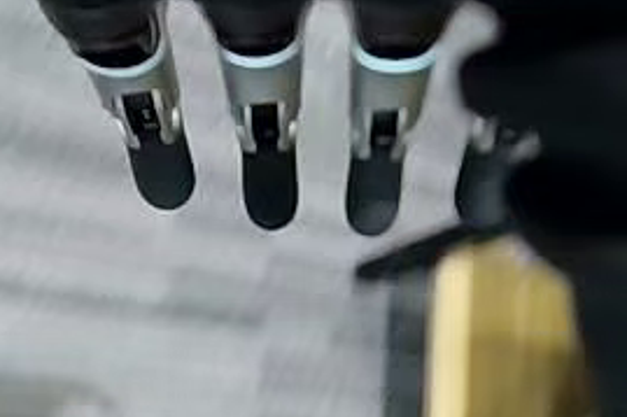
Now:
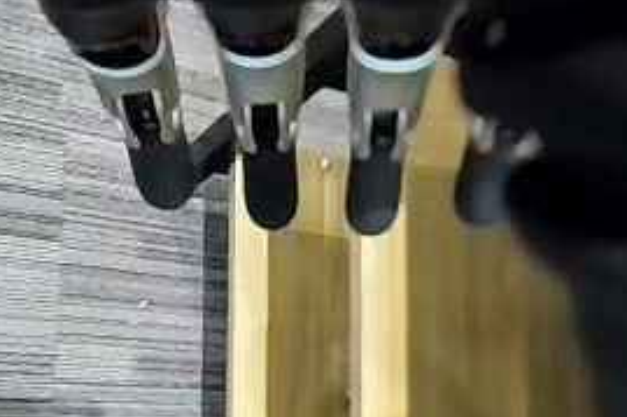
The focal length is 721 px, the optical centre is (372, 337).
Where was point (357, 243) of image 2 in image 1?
hidden
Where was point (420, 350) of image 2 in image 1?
out of view
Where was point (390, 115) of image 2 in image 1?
on the gripper
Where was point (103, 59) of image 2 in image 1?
on the gripper
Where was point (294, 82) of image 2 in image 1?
on the gripper
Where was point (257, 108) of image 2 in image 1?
on the gripper
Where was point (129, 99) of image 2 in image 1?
on the gripper
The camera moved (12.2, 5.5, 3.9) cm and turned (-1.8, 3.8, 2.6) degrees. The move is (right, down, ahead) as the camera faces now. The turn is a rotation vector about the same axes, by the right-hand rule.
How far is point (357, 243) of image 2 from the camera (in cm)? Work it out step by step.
In image 1: hidden, so can't triangulate
Depth by eye ≈ 44.2 cm
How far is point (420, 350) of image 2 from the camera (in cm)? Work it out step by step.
In image 1: out of view, so can't triangulate
Depth by eye ≈ 44.6 cm
